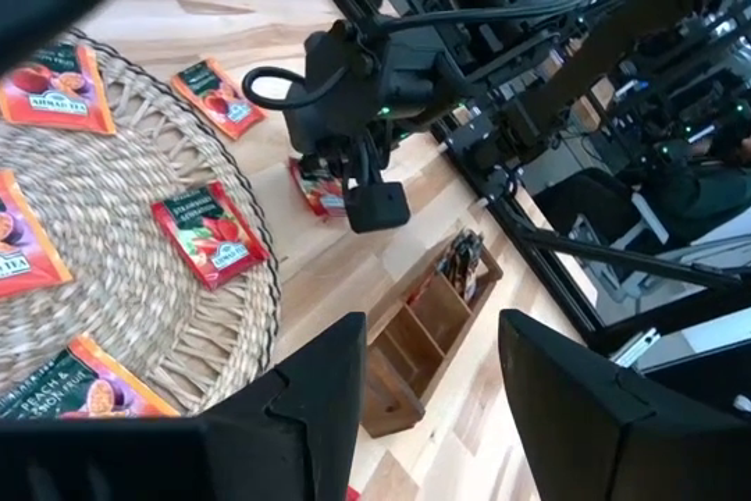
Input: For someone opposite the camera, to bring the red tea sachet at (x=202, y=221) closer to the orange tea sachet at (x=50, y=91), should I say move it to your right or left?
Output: right
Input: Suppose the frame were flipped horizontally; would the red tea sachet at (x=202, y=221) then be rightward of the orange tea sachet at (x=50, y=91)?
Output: no
